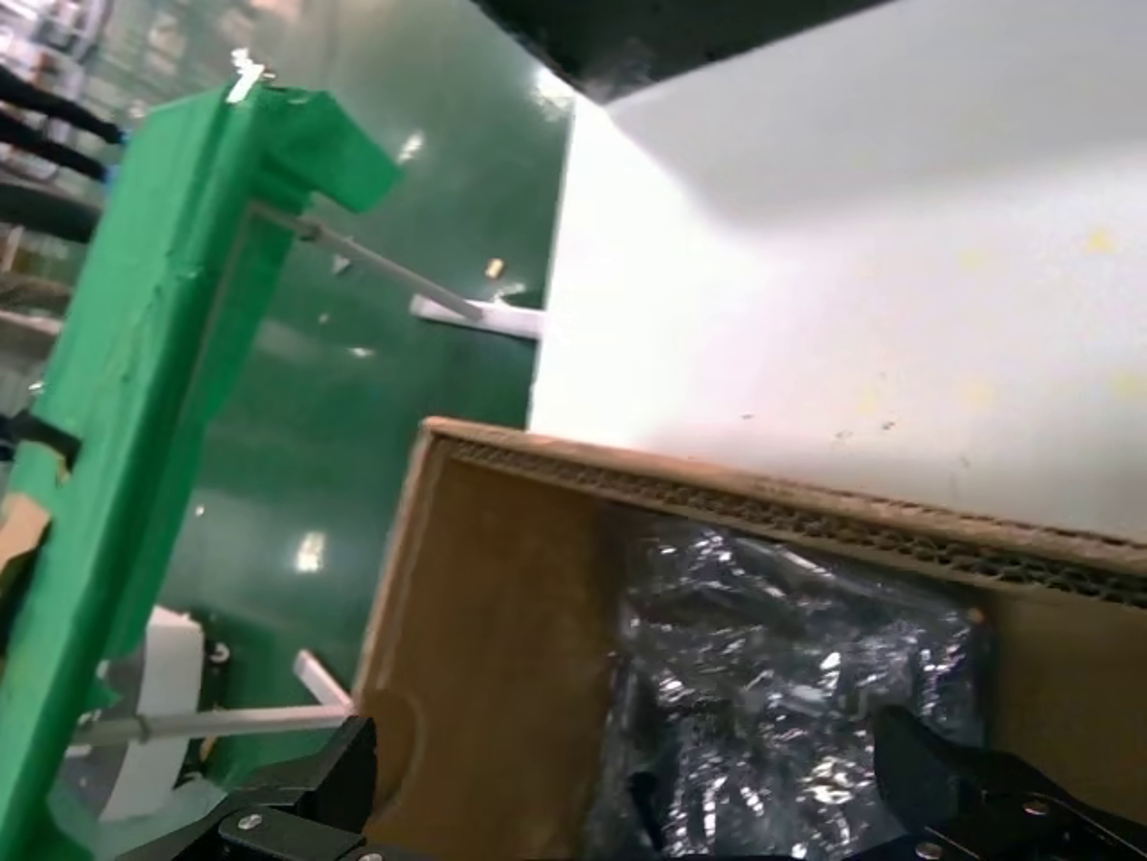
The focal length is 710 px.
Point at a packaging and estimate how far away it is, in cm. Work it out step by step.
Position in the image: (787, 664)
Edges: (612, 686), (986, 726)
Size in the image = √((986 − 612)² + (726 − 686)²) = 376 px
Actual size ≈ 15.2 cm
Distance = focal length × actual size / size in the image = 710 × 15.2 / 376 = 28.7 cm
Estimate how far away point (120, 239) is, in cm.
115.7
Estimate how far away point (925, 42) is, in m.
0.34
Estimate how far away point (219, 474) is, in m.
2.41
